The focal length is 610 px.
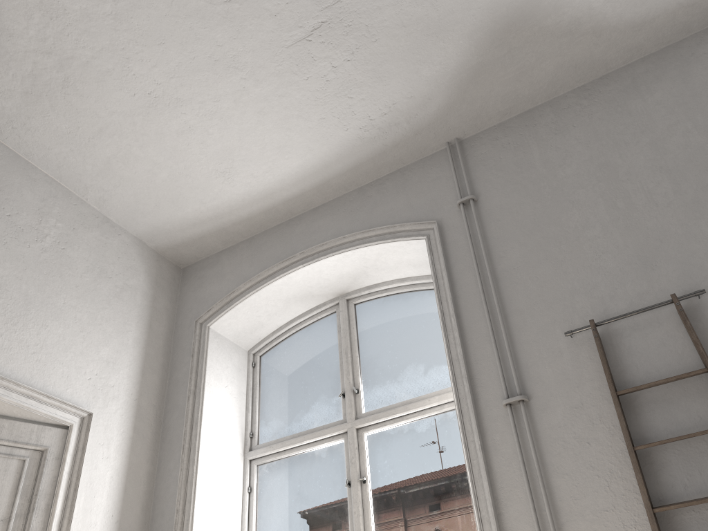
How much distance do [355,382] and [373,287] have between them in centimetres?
73

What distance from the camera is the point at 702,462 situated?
2.55m

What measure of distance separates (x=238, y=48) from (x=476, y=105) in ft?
5.04

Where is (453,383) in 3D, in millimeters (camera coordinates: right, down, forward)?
(538, 606, 3302)

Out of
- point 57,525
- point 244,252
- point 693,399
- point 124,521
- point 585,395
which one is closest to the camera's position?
point 693,399

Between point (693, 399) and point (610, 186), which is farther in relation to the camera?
point (610, 186)

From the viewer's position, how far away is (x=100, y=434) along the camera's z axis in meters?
3.83

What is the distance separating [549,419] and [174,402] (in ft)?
8.66

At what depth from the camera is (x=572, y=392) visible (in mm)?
2967

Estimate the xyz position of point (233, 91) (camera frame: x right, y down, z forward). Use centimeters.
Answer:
(-74, -110, 377)

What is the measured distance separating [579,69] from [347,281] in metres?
2.10

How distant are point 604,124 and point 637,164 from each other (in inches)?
15.2

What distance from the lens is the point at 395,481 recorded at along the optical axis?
3.77 m

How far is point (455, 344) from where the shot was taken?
3.41m

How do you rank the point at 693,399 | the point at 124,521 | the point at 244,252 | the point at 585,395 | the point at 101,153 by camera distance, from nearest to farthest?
the point at 693,399 → the point at 585,395 → the point at 124,521 → the point at 101,153 → the point at 244,252

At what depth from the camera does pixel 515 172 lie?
3.82m

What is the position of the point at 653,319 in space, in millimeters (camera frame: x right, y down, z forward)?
(1436, 232, 2945)

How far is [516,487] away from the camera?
2881 millimetres

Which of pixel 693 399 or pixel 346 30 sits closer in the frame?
pixel 693 399

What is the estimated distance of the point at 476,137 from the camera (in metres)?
4.15

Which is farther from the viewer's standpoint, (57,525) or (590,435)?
(57,525)

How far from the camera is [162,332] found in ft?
15.3

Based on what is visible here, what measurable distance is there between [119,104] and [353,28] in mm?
1516
